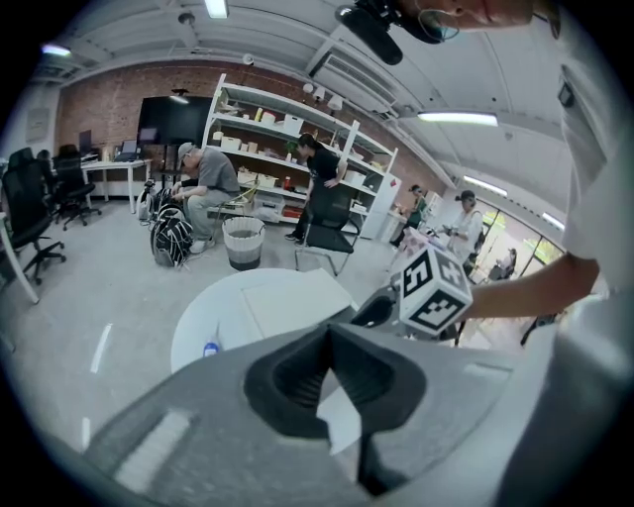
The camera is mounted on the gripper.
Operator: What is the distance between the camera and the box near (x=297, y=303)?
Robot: 32.3 centimetres
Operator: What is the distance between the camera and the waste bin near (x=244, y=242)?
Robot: 110.3 centimetres
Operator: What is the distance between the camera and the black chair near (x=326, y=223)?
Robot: 174.6 centimetres
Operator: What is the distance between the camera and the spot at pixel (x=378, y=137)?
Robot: 267.7 centimetres
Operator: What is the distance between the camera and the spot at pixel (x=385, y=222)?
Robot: 359.4 centimetres
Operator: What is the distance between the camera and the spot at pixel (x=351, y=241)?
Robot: 296.9 centimetres
